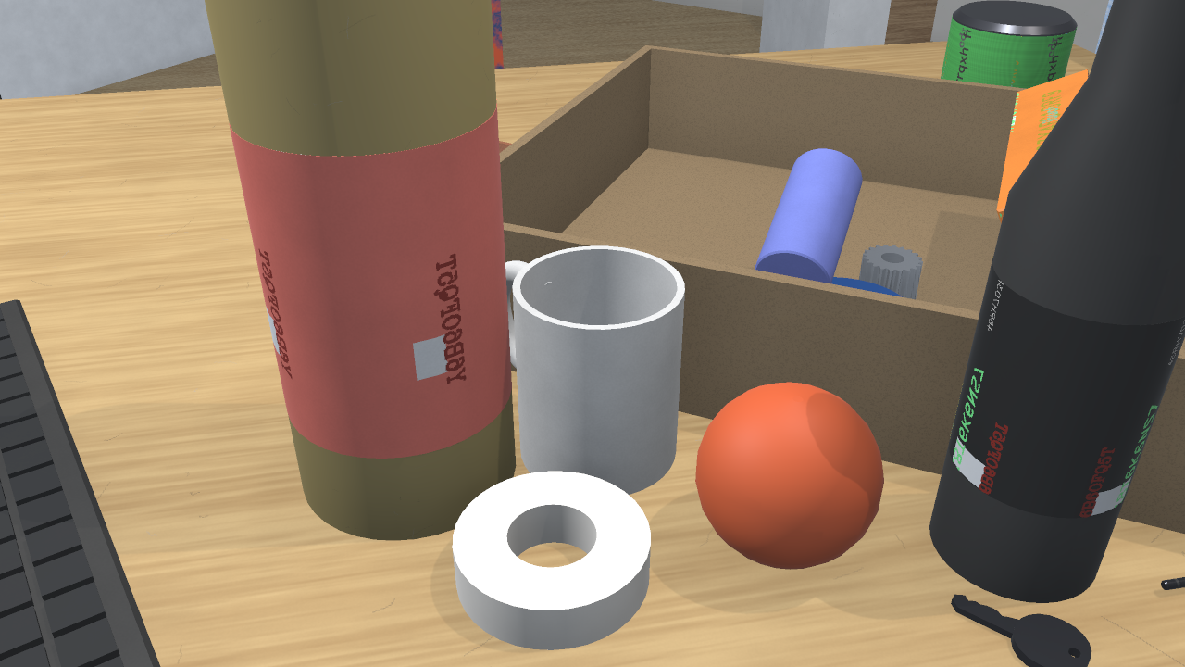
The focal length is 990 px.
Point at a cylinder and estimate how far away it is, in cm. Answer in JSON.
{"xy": [812, 217], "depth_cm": 47.1}
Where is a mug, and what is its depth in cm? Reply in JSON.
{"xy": [597, 371], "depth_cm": 36.4}
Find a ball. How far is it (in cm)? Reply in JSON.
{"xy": [789, 475], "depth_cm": 32.5}
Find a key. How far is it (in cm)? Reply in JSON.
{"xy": [1032, 635], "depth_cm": 33.2}
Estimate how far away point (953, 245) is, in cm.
58.1
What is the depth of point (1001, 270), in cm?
31.2
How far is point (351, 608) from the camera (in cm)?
34.7
